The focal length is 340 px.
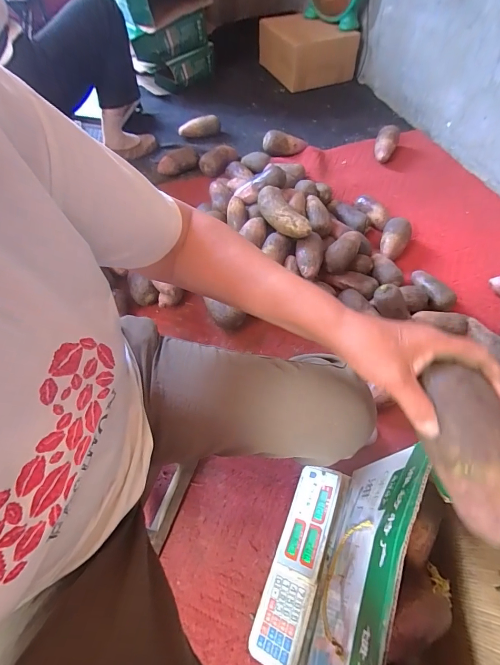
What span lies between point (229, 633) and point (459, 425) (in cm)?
61.4

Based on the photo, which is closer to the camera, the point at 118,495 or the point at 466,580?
the point at 118,495

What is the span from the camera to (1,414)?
23.2 centimetres

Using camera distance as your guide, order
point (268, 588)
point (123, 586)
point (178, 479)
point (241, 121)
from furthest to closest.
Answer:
point (241, 121)
point (178, 479)
point (268, 588)
point (123, 586)

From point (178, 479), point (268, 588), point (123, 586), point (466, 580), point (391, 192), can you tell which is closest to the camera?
point (123, 586)

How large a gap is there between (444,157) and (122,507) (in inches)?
59.99

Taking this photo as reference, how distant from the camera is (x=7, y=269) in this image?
0.217 m

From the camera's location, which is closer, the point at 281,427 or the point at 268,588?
the point at 281,427

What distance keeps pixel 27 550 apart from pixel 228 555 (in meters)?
0.514

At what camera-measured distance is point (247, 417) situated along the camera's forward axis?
1.239 ft

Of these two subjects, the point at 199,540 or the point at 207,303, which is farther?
the point at 207,303

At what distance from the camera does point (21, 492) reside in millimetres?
253

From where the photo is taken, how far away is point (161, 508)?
0.693 m

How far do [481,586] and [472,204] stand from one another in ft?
3.870

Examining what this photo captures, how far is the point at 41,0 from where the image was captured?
1271 millimetres

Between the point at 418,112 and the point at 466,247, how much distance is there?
704mm

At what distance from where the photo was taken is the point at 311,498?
682mm

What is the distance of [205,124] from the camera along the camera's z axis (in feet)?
4.094

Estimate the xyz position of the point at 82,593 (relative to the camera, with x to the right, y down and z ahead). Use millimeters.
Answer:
(-159, 251, 342)

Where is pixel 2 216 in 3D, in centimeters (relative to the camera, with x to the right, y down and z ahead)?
(-14.5, -6.9, 20.6)

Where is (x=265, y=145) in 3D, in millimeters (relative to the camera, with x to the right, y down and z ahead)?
(57, -690, 1236)

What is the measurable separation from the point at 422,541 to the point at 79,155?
633 mm

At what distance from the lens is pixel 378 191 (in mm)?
1211
